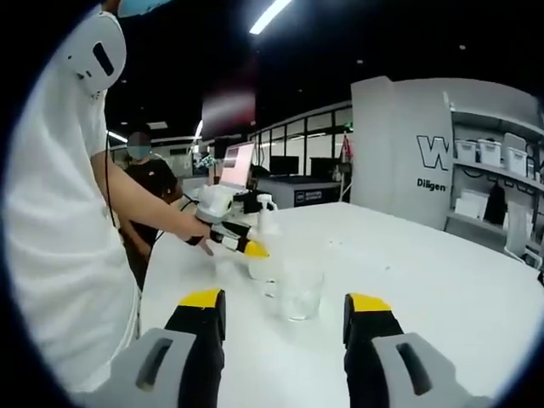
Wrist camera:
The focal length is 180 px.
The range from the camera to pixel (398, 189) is 2.6 m.
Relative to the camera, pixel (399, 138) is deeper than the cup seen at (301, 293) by 2.1 m.
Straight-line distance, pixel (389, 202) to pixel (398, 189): 0.3 m.
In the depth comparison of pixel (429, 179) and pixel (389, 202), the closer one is pixel (429, 179).
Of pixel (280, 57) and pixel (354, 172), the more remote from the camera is pixel (354, 172).
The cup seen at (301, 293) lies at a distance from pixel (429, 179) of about 3.0 m.
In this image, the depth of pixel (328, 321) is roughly 0.3 m.
